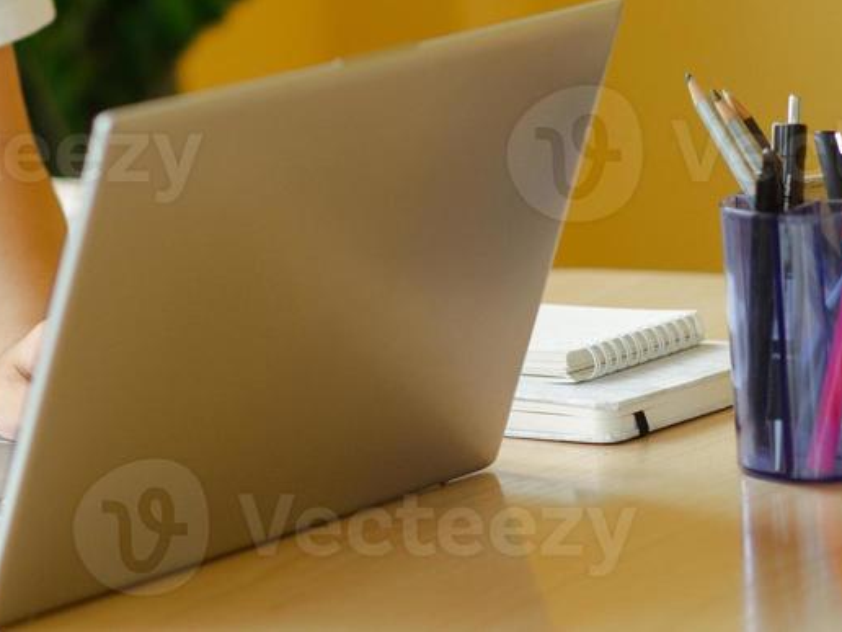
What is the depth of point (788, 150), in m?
2.477
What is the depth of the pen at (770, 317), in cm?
246.4
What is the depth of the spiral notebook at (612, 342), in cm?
259.8
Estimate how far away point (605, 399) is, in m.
2.555
